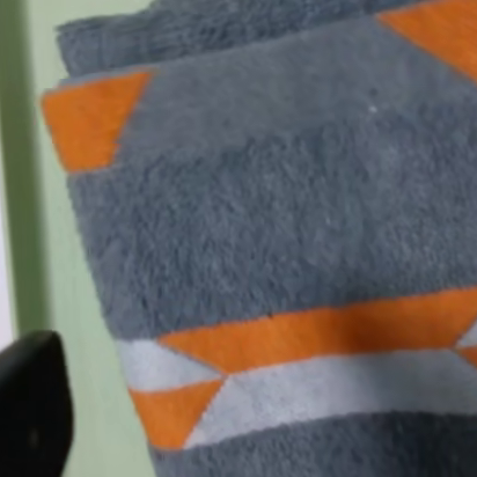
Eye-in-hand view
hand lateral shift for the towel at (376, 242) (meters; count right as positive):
+0.012
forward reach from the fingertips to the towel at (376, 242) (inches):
2.3
